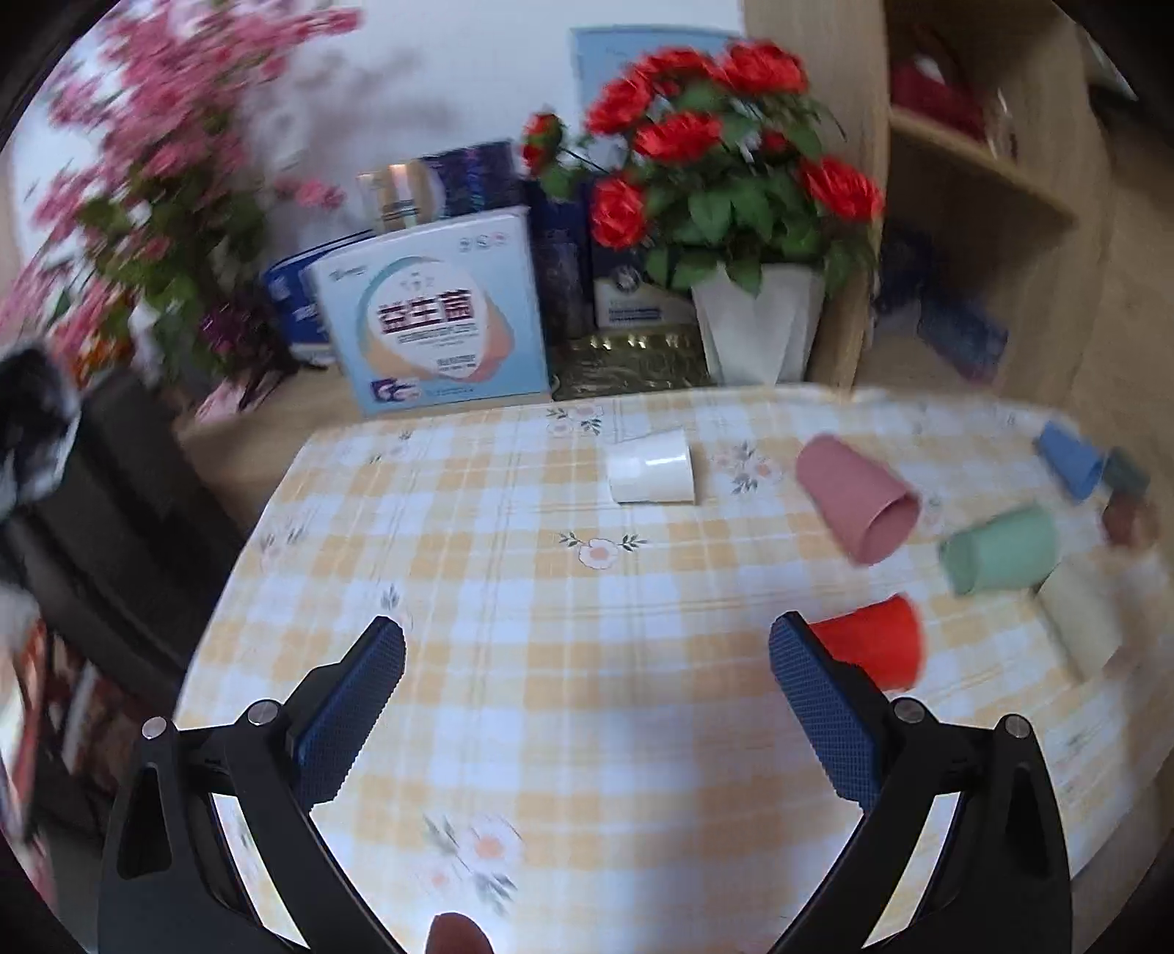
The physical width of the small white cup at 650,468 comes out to 67 mm.
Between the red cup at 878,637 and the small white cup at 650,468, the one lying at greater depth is the small white cup.
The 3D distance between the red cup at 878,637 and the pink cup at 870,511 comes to 101 mm.
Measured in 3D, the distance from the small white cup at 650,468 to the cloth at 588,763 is 219 mm.
